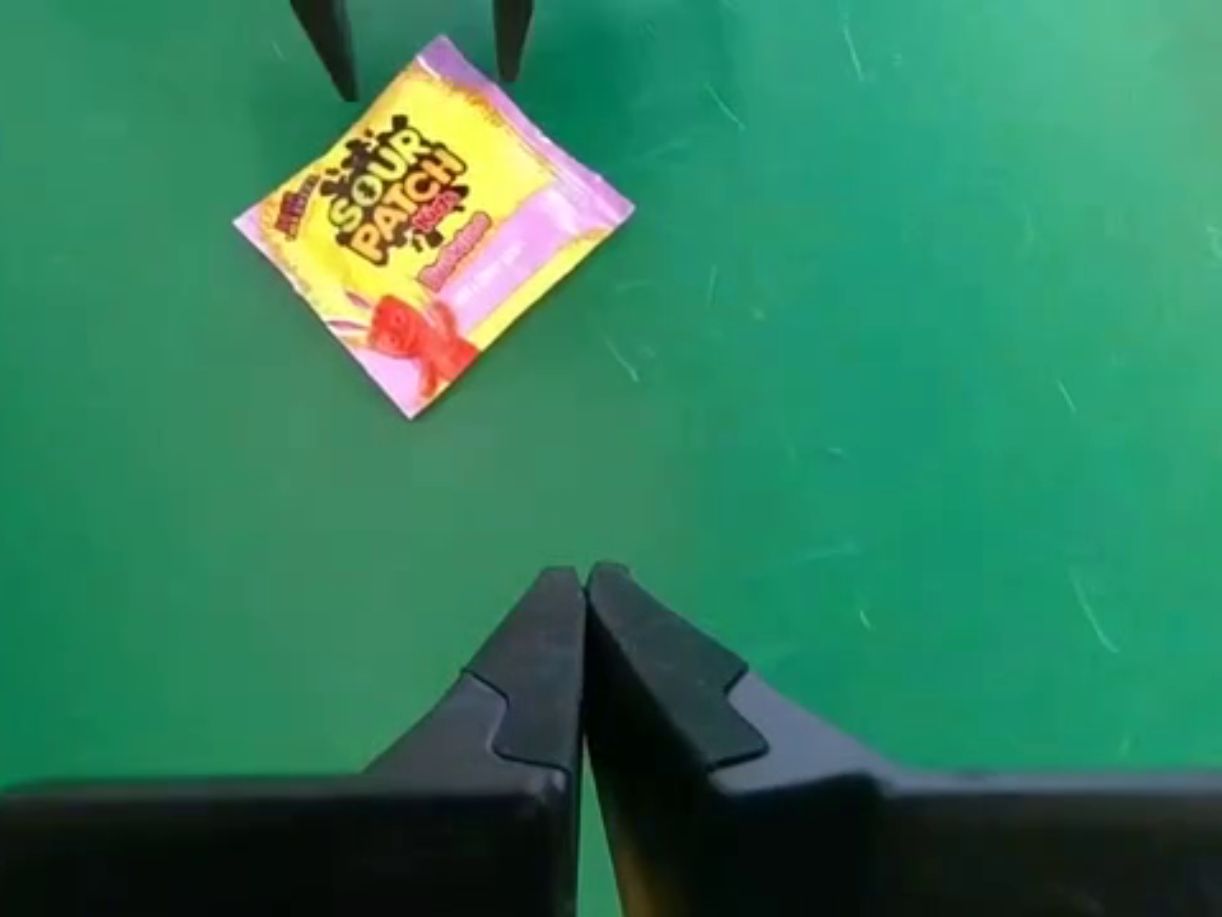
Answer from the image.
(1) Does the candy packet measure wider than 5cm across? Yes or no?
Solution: yes
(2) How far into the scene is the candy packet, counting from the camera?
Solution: 22.7cm
